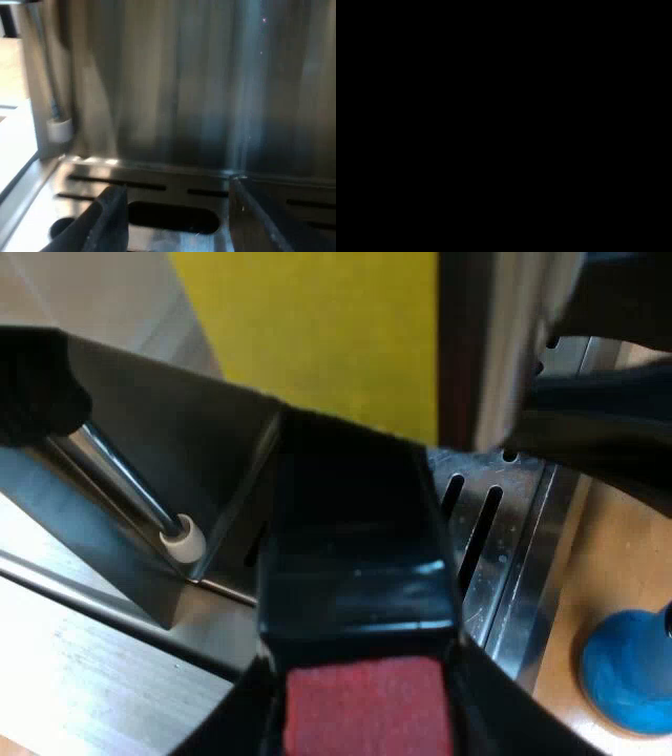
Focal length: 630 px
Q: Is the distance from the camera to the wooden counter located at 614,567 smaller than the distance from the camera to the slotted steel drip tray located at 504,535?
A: no
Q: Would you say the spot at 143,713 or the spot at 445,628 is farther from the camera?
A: the spot at 143,713
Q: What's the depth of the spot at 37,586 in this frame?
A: 26.2 centimetres
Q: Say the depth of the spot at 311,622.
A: 7.4 centimetres
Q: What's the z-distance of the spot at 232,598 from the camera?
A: 24.4 centimetres
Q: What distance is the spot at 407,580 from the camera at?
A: 7.8 centimetres
